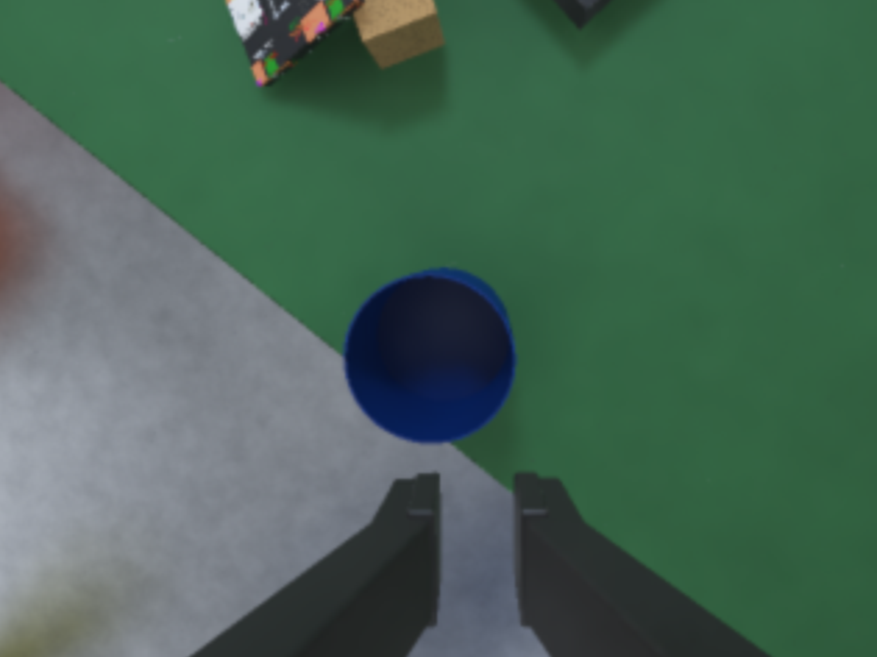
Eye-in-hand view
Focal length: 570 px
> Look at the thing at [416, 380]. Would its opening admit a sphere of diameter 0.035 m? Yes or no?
Yes
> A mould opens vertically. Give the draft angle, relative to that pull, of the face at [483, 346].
90 degrees
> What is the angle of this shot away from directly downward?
10 degrees
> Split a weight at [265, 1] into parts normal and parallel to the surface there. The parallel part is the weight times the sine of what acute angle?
35 degrees
